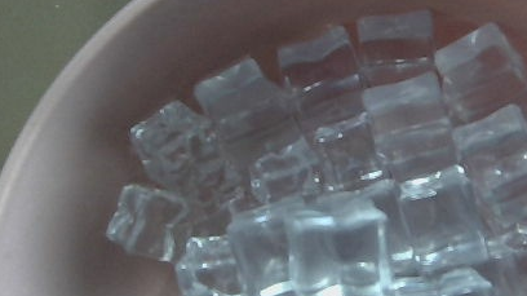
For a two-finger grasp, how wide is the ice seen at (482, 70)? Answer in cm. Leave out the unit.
2.4
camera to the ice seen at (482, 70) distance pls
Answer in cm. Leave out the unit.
17.7
